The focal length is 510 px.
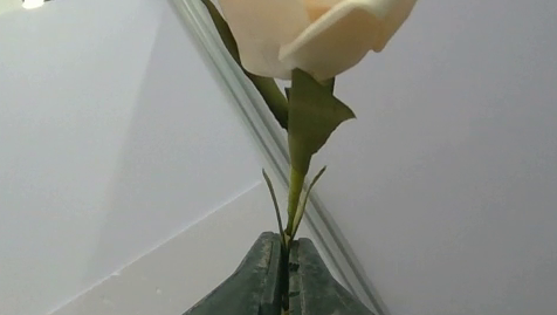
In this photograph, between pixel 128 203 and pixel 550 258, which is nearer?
pixel 550 258

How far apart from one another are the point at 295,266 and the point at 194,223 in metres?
0.620

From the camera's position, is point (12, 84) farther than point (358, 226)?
No

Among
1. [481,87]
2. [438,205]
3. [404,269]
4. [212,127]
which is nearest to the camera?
[481,87]

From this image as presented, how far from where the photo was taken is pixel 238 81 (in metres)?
0.795

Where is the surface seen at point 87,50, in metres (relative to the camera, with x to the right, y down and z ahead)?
(-0.266, -0.147, 0.718)

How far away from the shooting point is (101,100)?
70.6 cm

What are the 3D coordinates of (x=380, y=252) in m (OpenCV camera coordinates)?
(0.155, 0.143, 0.751)

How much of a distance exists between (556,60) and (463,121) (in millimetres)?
119

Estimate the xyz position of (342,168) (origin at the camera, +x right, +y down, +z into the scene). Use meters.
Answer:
(0.095, 0.016, 0.747)

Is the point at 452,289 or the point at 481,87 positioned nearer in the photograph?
the point at 481,87

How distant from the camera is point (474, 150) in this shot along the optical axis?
0.581 m

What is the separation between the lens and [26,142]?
2.099 ft

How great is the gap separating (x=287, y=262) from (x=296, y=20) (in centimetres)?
5.4

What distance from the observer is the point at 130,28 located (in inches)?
30.10

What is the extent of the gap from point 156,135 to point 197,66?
14.1 centimetres

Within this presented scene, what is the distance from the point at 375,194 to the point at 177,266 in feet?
0.963

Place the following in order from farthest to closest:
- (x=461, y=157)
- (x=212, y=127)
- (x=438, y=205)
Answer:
(x=212, y=127), (x=438, y=205), (x=461, y=157)

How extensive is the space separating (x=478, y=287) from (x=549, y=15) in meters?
0.348

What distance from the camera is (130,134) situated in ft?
2.335

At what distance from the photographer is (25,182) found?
24.55 inches

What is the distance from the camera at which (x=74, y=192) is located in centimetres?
64.8

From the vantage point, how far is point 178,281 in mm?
677
